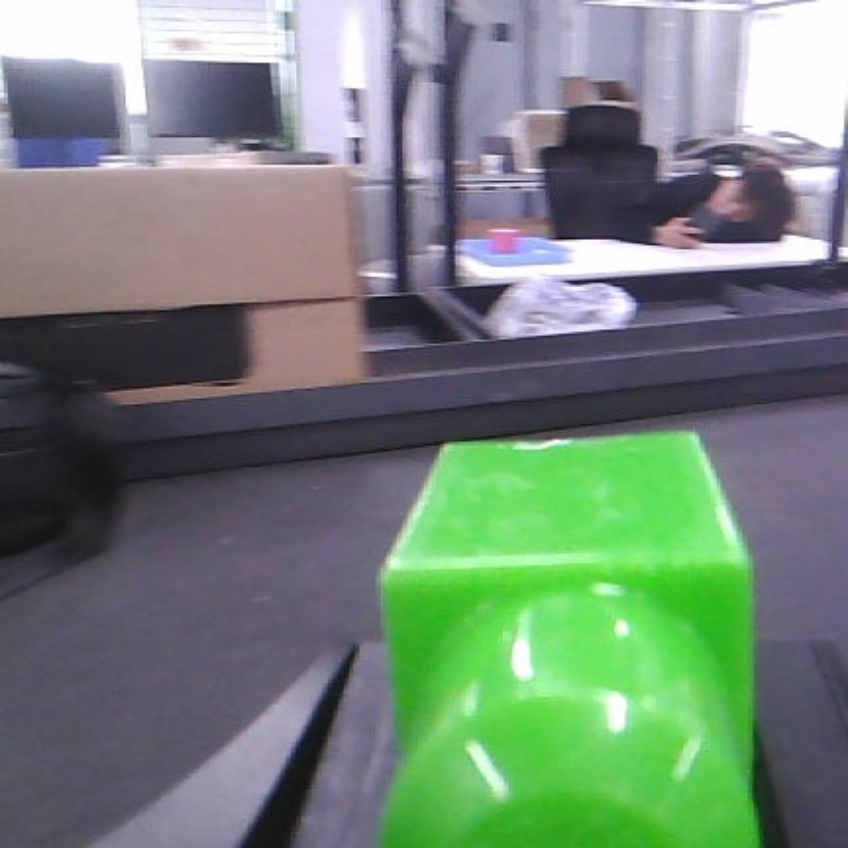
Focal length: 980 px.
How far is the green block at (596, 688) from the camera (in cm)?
9.3
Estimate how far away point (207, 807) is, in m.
0.085
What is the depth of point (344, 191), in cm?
101.3
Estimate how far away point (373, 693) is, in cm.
10.8
